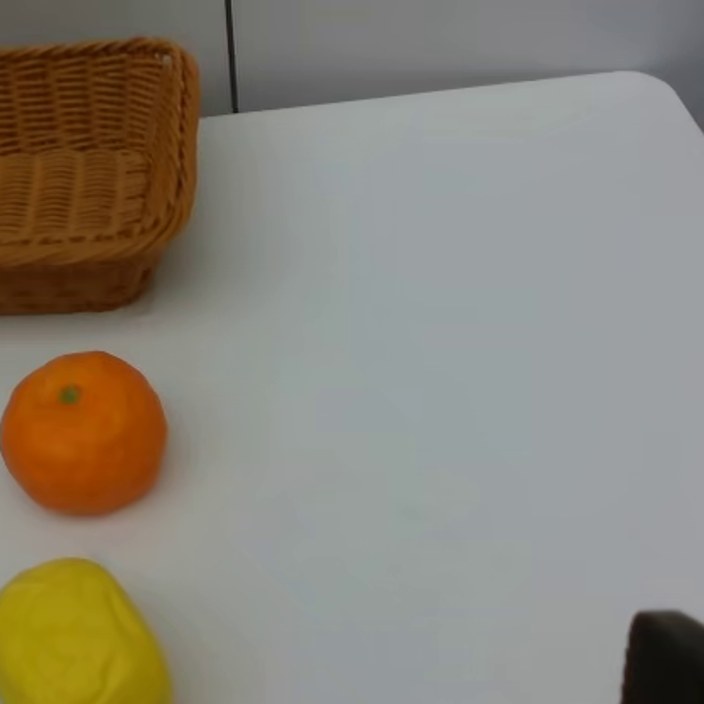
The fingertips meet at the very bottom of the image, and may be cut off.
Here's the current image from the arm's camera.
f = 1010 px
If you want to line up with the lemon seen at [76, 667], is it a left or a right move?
Left
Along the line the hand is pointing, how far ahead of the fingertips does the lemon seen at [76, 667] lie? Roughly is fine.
Roughly 7 inches
